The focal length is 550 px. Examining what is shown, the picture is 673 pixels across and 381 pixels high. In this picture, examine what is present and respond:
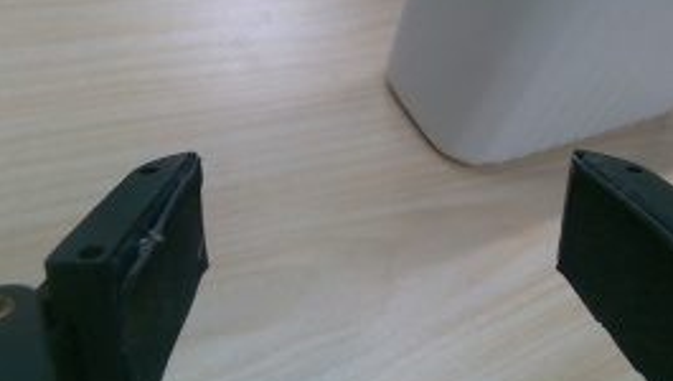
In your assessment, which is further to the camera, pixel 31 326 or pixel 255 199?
pixel 255 199

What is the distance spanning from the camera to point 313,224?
19.1 cm

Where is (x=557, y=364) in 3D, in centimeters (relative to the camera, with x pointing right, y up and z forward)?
(7.0, -5.5, 17.8)

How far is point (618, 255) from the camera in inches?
3.29

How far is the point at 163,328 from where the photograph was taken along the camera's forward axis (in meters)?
0.081

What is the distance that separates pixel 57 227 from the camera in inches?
6.81

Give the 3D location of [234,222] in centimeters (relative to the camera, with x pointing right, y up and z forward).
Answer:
(-3.4, -1.0, 18.6)

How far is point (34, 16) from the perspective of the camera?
0.226 meters

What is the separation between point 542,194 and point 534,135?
0.024 metres

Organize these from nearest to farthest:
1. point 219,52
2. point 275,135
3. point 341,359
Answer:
1. point 341,359
2. point 275,135
3. point 219,52

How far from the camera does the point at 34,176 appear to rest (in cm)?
18.2

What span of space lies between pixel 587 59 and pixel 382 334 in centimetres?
11.1

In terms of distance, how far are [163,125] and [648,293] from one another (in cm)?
17.2

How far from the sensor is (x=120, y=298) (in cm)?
6.7

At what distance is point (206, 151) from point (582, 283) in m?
0.143

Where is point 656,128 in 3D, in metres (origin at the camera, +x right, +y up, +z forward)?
(0.150, 0.029, 0.258)

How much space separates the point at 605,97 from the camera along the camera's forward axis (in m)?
0.211

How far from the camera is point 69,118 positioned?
19.9cm

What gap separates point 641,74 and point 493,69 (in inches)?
2.77

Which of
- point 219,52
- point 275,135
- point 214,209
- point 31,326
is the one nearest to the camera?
point 31,326

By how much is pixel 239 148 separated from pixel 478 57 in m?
0.091

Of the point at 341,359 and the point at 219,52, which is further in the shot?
the point at 219,52
